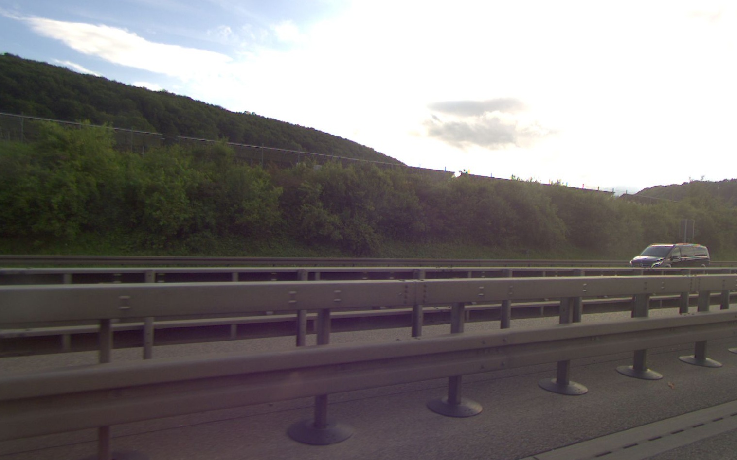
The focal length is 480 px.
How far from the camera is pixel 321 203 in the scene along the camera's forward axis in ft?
95.0

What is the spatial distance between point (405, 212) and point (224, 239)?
11415 mm

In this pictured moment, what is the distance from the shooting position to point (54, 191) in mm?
21609

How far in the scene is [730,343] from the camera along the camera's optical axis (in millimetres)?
6497

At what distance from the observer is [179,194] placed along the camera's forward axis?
78.3ft

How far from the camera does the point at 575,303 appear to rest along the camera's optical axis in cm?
647

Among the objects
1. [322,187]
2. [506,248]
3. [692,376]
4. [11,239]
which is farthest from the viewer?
[506,248]

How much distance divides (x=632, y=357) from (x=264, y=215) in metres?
21.6

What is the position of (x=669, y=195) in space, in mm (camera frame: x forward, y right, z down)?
(51752, 34064, -3770)

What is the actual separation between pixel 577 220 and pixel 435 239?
1431 cm

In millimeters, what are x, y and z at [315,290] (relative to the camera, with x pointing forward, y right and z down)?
(3411, -367, 415)

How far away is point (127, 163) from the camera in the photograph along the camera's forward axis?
92.8 feet

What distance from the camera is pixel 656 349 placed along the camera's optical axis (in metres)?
6.29

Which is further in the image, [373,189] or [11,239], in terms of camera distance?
[373,189]

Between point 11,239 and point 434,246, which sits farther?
point 434,246

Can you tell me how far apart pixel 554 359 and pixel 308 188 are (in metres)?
23.7

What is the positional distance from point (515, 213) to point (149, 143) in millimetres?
25574

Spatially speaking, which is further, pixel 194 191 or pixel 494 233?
pixel 494 233

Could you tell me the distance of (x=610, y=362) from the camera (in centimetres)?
561

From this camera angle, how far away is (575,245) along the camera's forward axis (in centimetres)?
3769

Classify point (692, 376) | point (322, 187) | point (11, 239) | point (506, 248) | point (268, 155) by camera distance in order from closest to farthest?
point (692, 376), point (11, 239), point (322, 187), point (506, 248), point (268, 155)

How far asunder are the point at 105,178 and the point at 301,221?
919 cm

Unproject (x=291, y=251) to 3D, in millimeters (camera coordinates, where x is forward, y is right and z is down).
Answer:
(25992, -4057, 1119)
